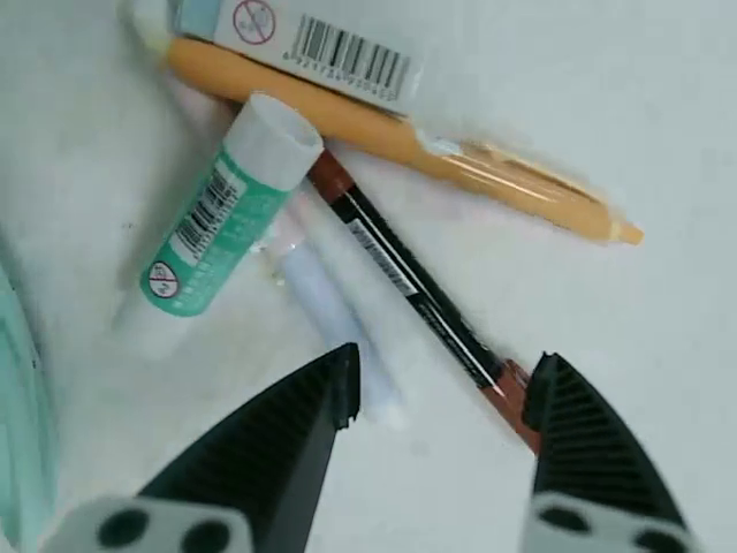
**From where this photo was taken, how far away is the white pen near (334, 312)? I need it in mm.**
175

**In the actual world, the white pen near (334, 312) is how far from the orange pen near (393, 139)? I need it in mm.**
60

**Is the black pen near (415, 295) farther from the camera than the green glue stick near (218, 230), or is it the other way around?**
black pen

**For the log: distance between the green glue stick near (218, 230) and the black pen near (415, 295)? I need it in mm.**
67

**Quick one: depth of the orange pen near (393, 139)? I need it in mm.**
154

